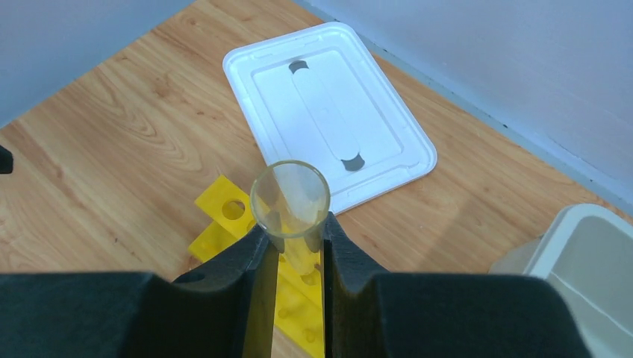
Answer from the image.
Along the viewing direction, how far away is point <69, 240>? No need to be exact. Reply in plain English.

That's 37 centimetres.

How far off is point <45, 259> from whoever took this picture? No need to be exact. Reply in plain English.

Close to 36 centimetres.

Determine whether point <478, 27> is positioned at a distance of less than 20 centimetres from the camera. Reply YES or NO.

NO

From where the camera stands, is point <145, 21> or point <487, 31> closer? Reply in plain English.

Point <487, 31> is nearer the lens.

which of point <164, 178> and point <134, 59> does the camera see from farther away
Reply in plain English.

Point <134, 59>.

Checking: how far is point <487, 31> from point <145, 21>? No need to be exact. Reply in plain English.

Estimated: 53 centimetres.

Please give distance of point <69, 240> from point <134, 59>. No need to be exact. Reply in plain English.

28 centimetres

